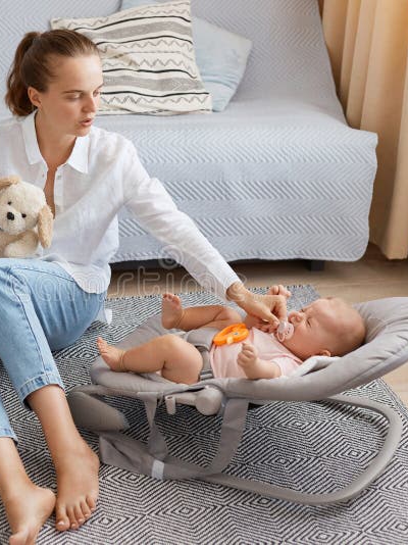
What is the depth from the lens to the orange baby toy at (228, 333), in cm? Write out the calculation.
Opposite edges: (213, 338), (248, 331)
Physical span across the view: about 7.7 cm
Span in the image = sqrt((248 - 213)^2 + (338 - 331)^2) = 36 px
Focal length: about 810 px
Distance from the camera = focal length * physical span / span in the image = 810 * 7.7 / 36 = 173.2 cm
